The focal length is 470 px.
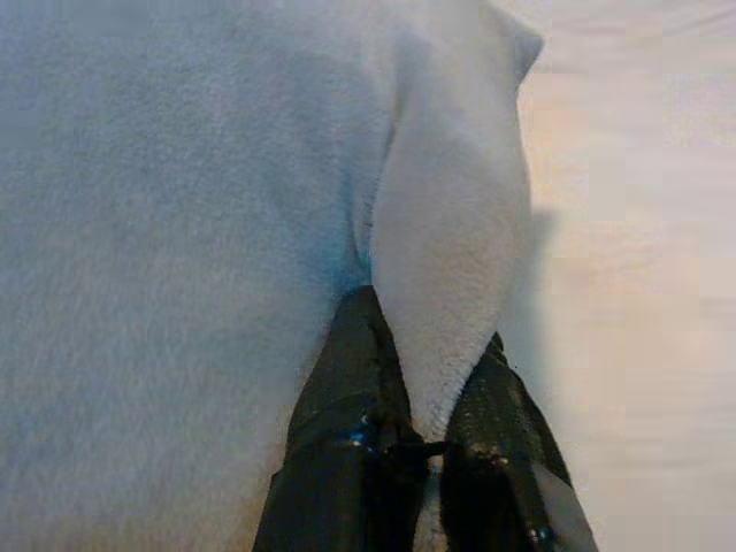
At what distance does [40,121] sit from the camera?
0.283ft

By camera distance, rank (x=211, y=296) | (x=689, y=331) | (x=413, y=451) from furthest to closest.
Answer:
(x=689, y=331), (x=211, y=296), (x=413, y=451)

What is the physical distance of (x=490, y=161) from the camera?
3.52 inches

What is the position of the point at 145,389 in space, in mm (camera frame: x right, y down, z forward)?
(-35, 19, 74)

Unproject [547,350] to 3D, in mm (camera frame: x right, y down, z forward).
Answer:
(102, 44, 262)

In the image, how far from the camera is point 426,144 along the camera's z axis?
0.09 metres

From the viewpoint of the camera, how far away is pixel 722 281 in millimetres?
259

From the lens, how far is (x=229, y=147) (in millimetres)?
94

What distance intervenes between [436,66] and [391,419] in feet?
0.27

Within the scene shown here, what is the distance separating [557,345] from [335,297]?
208 mm

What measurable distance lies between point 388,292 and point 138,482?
48 millimetres

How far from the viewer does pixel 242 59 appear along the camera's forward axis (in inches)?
3.87

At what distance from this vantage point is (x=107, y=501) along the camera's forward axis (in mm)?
67

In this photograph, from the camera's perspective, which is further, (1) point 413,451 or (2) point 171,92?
(2) point 171,92

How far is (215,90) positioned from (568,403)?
22.0 centimetres

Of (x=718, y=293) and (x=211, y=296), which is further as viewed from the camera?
(x=718, y=293)

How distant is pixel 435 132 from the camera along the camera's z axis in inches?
3.74

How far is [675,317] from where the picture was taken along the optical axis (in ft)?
0.82

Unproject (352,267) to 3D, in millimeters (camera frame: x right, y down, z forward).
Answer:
(-3, -1, 96)

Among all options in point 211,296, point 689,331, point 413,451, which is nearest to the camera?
point 413,451

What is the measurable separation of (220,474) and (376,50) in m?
0.09

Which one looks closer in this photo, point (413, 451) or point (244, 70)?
point (413, 451)

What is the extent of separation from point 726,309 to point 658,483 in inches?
4.15
